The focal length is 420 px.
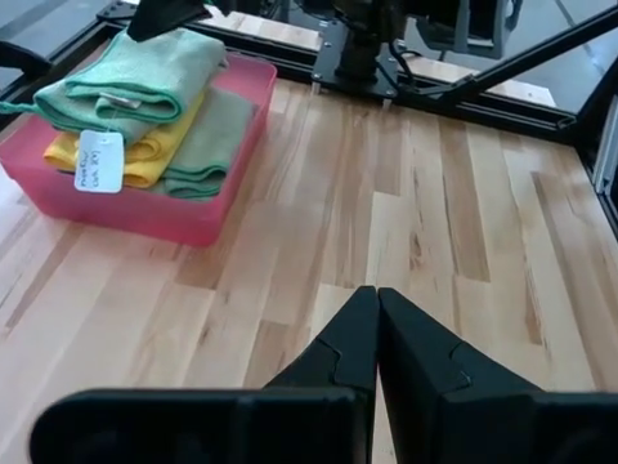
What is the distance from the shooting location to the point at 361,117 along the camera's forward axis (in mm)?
584

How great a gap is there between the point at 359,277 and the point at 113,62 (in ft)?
1.009

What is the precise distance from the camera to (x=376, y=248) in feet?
1.407

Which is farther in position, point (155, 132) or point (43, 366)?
point (155, 132)

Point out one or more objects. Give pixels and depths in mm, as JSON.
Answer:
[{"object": "microfiber towels", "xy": [137, 96], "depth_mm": 373}, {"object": "pink tray", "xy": [124, 212], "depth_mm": 377}, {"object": "white paper tag", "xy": [94, 160], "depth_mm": 344}]

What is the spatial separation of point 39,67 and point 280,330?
42.9 cm

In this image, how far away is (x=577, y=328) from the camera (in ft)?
1.287

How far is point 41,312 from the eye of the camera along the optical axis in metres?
0.344

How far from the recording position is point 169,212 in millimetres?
366

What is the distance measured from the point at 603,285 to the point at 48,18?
9.398 ft

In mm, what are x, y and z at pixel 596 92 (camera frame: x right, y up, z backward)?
(410, 200, -558)

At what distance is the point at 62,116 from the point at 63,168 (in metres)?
0.042

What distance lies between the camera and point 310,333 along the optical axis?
359 mm

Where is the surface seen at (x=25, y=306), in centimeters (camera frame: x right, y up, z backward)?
(-22.2, -5.8, -34.6)

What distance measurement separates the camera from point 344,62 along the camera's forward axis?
0.602 meters

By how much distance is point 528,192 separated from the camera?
20.56 inches

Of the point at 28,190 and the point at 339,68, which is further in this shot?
the point at 339,68

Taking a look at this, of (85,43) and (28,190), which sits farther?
(85,43)
